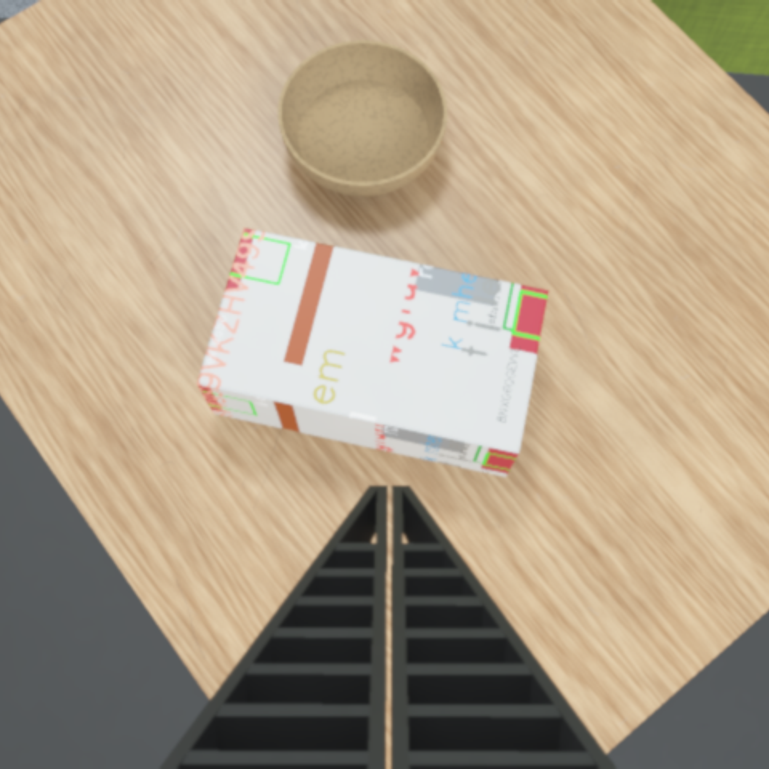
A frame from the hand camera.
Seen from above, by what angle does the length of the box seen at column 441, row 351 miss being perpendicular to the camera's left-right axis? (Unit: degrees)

78 degrees

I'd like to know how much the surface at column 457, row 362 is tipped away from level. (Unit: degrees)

0 degrees

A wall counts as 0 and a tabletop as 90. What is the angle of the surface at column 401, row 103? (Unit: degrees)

89 degrees

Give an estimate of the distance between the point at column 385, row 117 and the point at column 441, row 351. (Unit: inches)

5 inches

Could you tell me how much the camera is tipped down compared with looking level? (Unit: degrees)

71 degrees

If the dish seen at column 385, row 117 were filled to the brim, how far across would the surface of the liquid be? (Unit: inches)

3 inches

